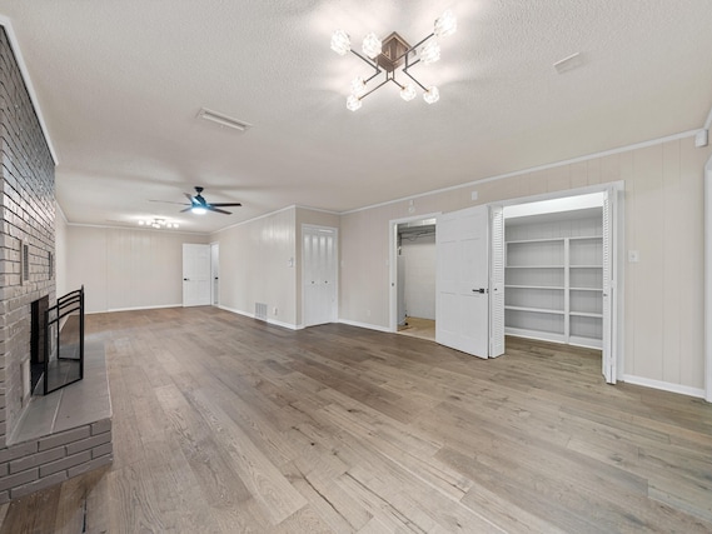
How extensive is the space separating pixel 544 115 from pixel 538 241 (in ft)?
10.1

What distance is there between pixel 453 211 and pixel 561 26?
3.08 meters

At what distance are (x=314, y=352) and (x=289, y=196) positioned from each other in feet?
9.04

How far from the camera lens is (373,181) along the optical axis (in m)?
4.39

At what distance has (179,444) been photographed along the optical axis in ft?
6.61

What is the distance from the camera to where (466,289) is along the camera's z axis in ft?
14.1

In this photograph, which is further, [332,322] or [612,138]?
[332,322]

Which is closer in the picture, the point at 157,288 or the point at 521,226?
the point at 521,226

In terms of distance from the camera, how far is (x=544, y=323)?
5.04 m

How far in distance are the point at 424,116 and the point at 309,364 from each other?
9.93ft

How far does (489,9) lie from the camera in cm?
148

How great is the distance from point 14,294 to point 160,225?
6899 mm

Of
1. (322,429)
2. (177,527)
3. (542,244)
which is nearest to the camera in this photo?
(177,527)

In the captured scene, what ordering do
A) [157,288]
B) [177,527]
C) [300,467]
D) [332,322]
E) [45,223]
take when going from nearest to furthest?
[177,527]
[300,467]
[45,223]
[332,322]
[157,288]

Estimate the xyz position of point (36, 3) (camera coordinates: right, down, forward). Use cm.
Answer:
(-158, -130, 140)

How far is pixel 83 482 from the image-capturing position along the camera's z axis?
1.65 meters

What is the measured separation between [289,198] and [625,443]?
5.12 meters

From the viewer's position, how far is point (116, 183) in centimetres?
426

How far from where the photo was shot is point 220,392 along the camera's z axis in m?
2.85

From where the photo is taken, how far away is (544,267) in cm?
480

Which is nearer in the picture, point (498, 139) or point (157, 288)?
point (498, 139)

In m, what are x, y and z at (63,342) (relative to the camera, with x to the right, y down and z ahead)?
(-4.07, 1.04, 3.95)

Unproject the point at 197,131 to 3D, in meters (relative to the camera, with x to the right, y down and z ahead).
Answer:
(-1.51, -1.28, 2.72)
